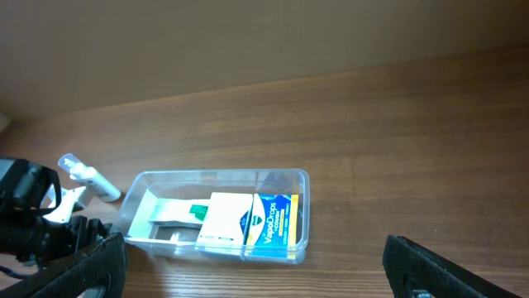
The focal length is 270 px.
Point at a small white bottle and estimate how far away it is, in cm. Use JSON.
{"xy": [85, 175], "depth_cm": 53.0}
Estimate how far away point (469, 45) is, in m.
0.644
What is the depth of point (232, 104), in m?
0.721
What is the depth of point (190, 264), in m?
0.466
